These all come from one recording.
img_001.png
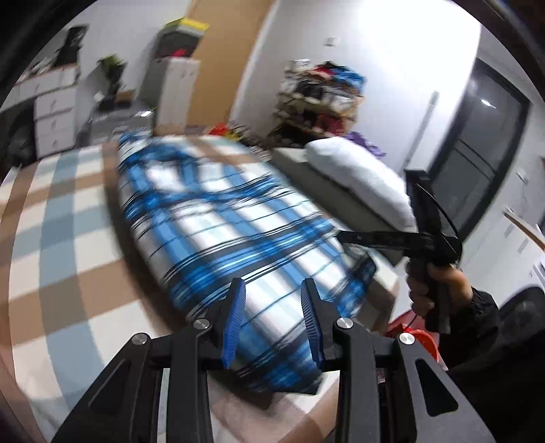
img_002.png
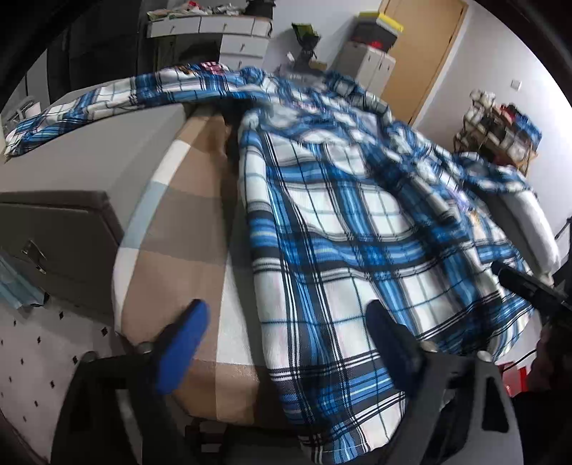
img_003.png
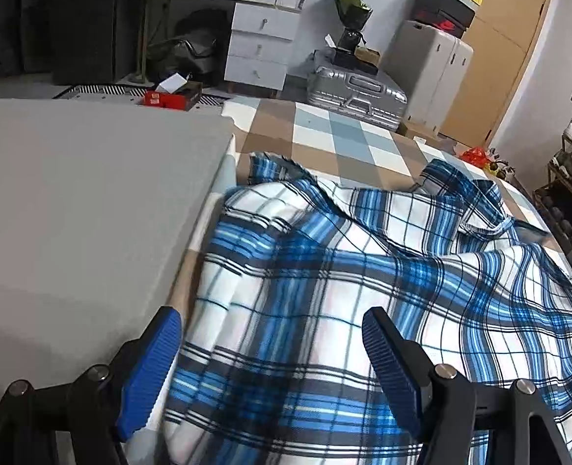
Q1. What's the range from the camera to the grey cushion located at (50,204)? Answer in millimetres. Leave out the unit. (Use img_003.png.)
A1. 177

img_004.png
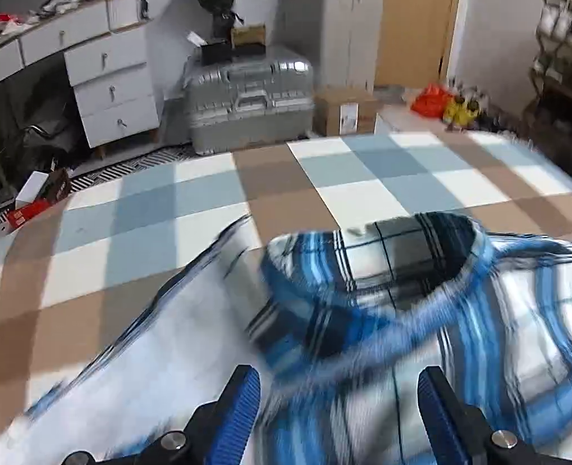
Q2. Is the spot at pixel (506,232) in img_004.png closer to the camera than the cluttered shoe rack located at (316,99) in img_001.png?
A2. Yes

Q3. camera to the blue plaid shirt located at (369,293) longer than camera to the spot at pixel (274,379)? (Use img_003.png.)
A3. Yes

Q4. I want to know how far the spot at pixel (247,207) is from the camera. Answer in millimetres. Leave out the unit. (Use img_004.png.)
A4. 252

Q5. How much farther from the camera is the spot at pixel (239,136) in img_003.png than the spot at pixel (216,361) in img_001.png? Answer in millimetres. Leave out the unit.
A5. 290

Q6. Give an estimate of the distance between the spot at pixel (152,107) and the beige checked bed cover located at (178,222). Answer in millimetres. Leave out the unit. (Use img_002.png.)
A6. 140

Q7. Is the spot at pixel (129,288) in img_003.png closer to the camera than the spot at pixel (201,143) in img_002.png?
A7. Yes

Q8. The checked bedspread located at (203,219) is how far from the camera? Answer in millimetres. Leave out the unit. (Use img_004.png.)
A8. 243

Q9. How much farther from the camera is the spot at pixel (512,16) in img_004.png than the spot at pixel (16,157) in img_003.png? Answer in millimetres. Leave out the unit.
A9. 1039

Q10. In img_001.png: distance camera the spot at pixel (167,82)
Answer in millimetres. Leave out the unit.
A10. 1030

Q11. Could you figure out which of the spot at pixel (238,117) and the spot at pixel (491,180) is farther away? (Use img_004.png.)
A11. spot at pixel (238,117)

